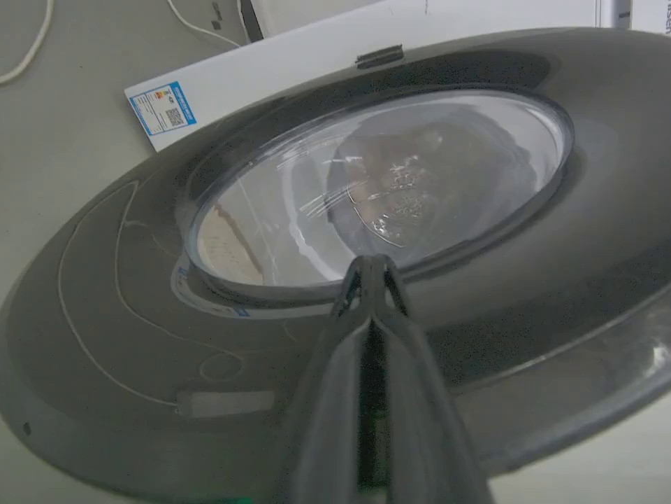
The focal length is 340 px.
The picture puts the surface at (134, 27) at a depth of 660 mm.
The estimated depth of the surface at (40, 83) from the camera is 525 mm.
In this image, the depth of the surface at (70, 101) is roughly 561 mm.
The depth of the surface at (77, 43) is 571 mm.
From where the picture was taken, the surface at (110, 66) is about 617 mm away.
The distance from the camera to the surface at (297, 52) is 573 mm.
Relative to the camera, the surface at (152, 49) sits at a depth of 689 mm.
